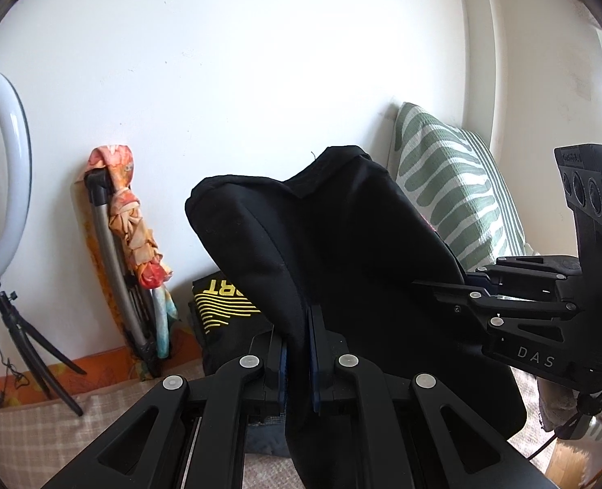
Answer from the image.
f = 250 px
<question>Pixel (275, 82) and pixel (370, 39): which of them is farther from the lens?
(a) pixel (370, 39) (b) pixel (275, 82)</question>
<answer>a</answer>
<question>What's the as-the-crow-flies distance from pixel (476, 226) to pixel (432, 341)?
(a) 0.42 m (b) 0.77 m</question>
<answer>a</answer>
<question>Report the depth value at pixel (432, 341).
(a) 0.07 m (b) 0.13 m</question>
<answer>b</answer>
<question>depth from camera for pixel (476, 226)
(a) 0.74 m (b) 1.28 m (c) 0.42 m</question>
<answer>c</answer>
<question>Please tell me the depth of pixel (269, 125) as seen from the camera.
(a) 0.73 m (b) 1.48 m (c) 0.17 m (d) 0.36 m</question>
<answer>d</answer>
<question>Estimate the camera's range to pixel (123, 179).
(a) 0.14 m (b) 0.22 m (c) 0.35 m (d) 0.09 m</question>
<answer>b</answer>
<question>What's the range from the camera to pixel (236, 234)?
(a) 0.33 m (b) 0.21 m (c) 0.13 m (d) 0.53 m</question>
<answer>c</answer>
